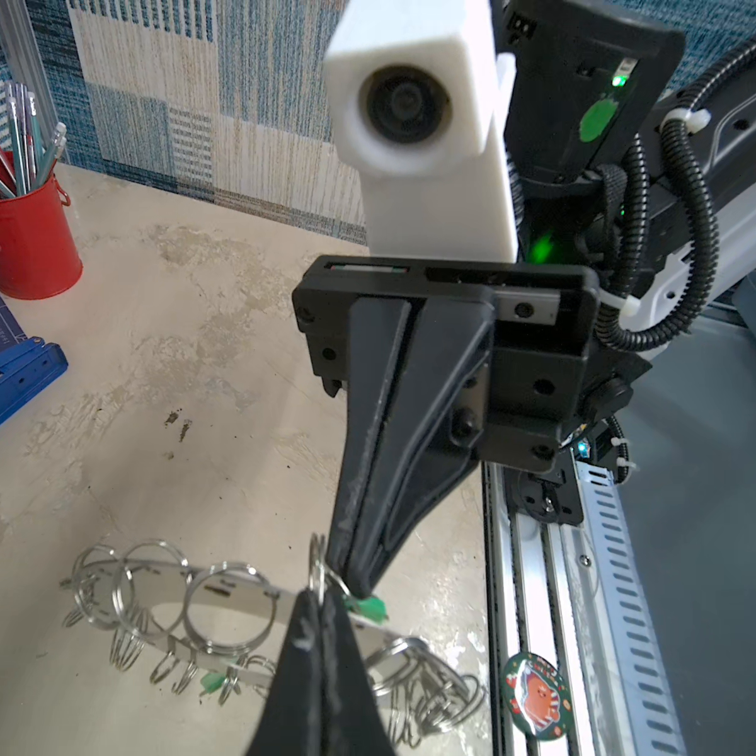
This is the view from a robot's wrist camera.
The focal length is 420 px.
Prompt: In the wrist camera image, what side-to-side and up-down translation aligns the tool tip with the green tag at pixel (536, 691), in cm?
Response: right 16.4 centimeters / down 25.3 centimeters

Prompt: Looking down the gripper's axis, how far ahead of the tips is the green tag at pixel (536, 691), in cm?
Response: 11.4 centimeters

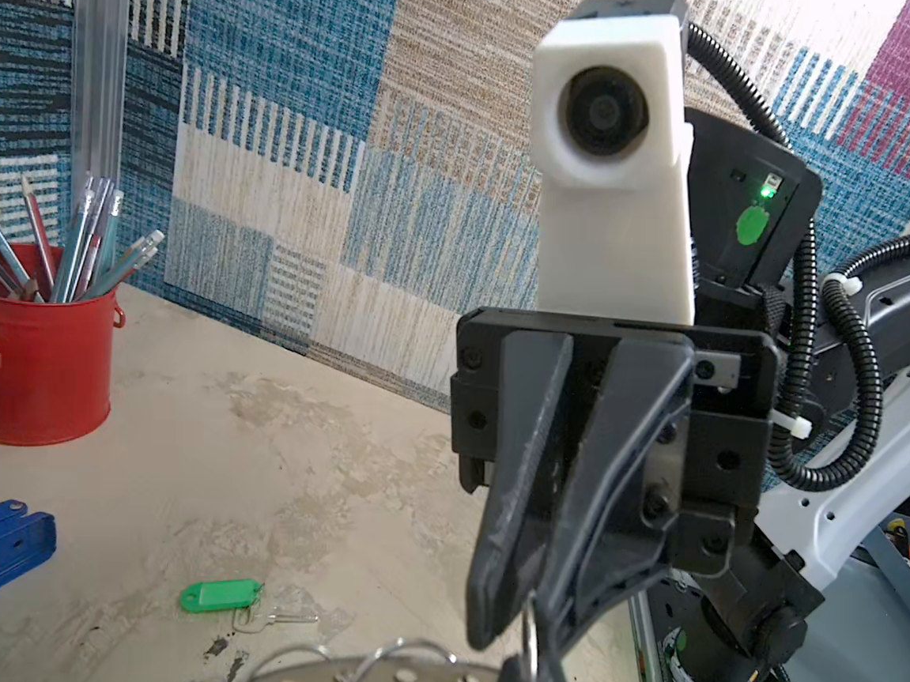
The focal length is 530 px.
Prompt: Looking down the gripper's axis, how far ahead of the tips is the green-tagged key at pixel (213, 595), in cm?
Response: 19.9 centimeters

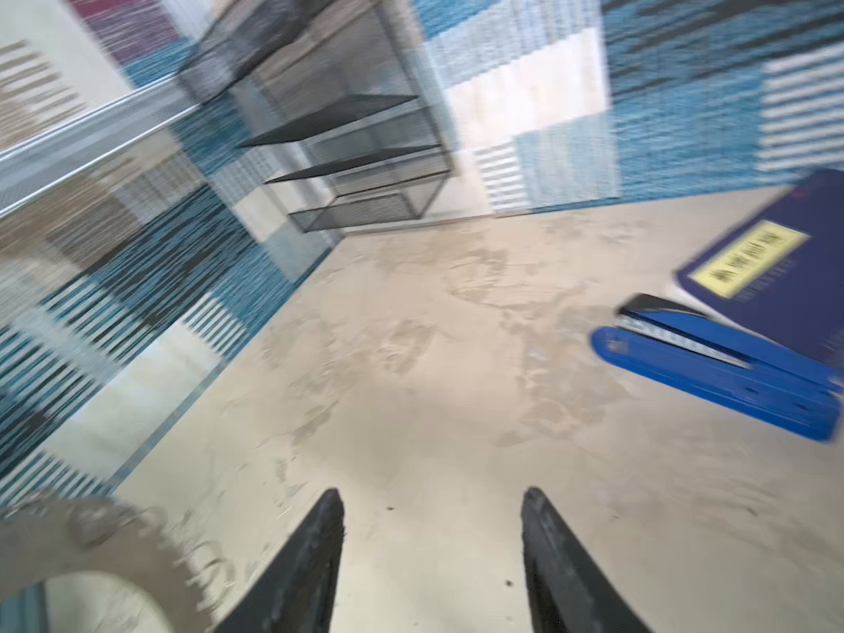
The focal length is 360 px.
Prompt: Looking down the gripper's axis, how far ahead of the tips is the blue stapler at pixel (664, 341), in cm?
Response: 17.8 centimeters

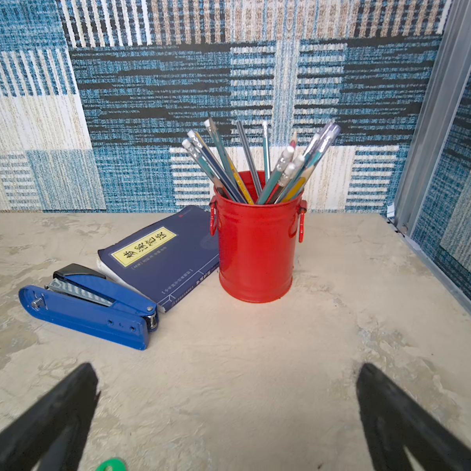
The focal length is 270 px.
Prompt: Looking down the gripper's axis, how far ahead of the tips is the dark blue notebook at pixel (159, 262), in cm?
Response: 23.4 centimeters

